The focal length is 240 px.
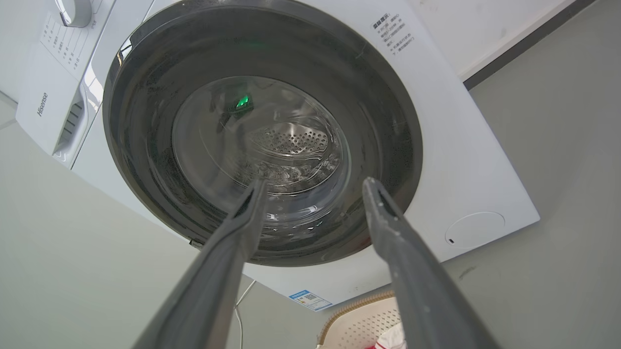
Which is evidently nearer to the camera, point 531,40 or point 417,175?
point 417,175

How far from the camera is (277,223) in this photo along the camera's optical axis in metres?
0.523

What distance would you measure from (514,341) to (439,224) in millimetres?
231

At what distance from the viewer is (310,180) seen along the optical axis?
492 millimetres

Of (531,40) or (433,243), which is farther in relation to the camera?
(531,40)

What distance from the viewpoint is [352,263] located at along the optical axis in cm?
59.6

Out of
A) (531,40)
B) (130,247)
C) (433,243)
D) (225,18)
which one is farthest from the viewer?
(130,247)

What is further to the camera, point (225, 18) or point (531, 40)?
point (531, 40)

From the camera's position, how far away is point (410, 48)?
30.1cm

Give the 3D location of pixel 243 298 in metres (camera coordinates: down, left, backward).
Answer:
(0.611, 0.329, -1.197)

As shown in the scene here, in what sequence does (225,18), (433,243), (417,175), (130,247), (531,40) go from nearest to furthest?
1. (225,18)
2. (417,175)
3. (433,243)
4. (531,40)
5. (130,247)

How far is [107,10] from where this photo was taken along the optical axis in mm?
328

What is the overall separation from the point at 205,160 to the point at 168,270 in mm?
1019

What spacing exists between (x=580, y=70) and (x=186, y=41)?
95.8 centimetres

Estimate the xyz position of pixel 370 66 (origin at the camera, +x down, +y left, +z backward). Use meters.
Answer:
(-0.127, -0.070, -0.284)

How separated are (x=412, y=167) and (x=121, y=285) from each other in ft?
4.769

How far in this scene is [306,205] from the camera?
505 mm

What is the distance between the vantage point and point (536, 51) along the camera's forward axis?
30.87 inches

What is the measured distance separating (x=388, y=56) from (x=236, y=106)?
0.243 metres

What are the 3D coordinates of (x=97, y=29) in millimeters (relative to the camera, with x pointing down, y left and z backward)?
(-213, 313, -342)

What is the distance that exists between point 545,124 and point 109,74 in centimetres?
94.5

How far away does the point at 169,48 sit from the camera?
0.992 ft

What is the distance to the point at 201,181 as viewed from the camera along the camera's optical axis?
0.477 m
